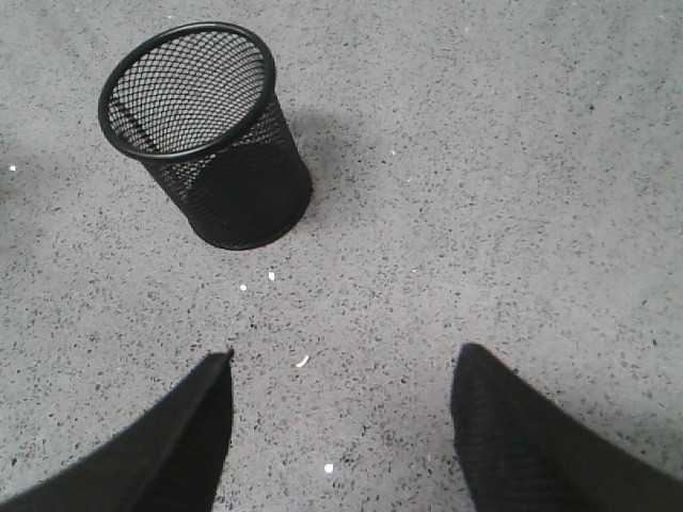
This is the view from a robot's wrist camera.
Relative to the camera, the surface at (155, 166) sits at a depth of twenty-five centimetres.
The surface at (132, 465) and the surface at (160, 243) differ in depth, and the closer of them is the surface at (132, 465).
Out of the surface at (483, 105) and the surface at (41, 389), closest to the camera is the surface at (41, 389).
